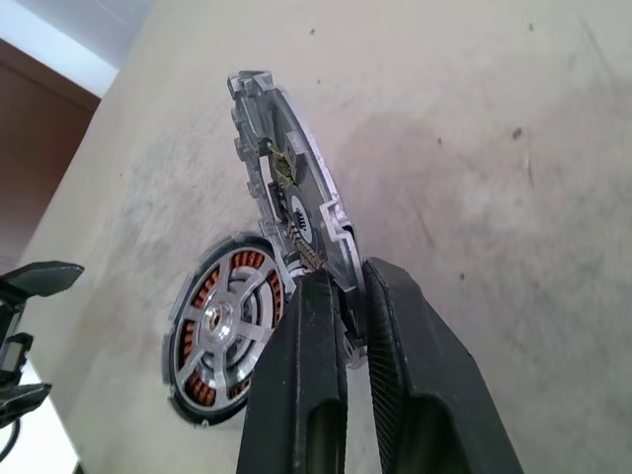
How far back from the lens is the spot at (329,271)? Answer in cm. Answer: It's roughly 9.5 cm from the lens.
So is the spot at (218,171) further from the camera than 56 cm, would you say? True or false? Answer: false
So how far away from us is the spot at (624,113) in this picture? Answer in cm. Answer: Roughly 12.9 cm.
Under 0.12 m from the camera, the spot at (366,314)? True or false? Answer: true
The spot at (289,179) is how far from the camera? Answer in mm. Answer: 121 mm or so.
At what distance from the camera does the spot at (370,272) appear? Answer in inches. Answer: Close to 3.4 in.
